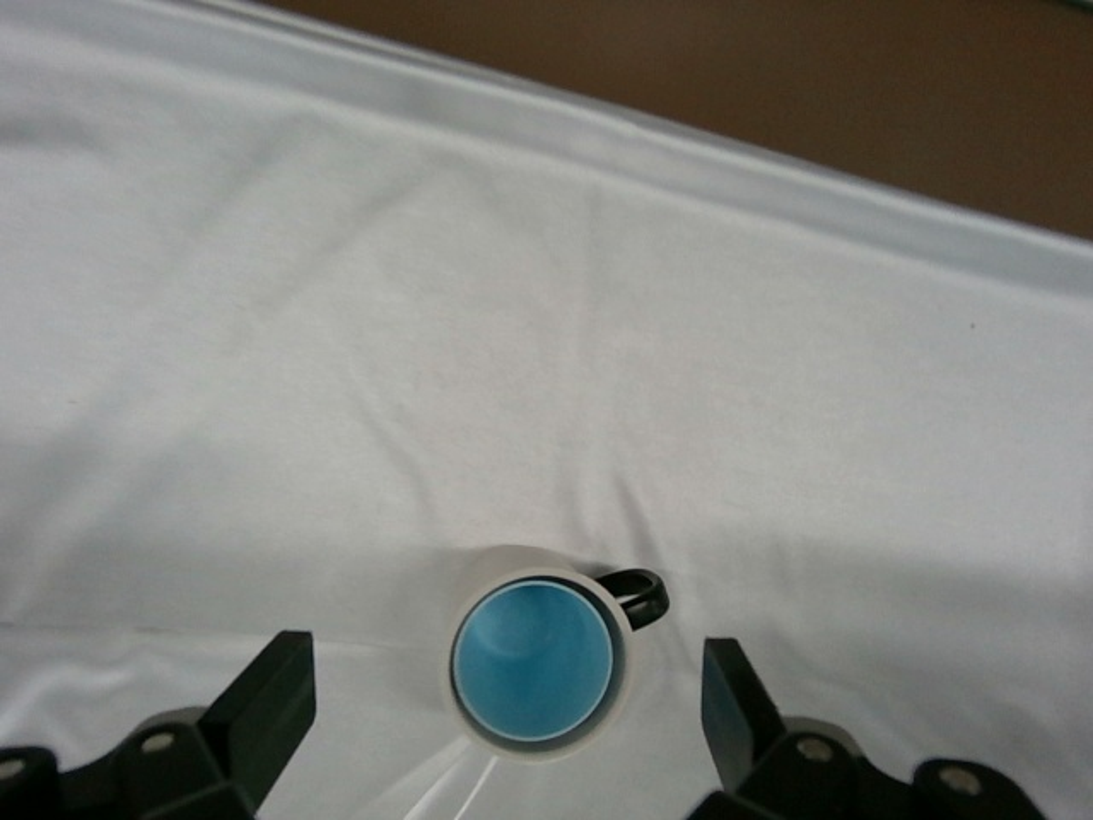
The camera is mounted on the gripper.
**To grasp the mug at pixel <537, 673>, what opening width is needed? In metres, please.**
Around 0.089 m

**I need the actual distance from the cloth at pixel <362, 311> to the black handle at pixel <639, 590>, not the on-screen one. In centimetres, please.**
Around 23.0 cm

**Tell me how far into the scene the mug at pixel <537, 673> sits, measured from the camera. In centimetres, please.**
Around 37.3 cm

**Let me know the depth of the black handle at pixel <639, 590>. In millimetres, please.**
Around 389 mm

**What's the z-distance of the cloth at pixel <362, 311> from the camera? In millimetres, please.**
Around 387 mm

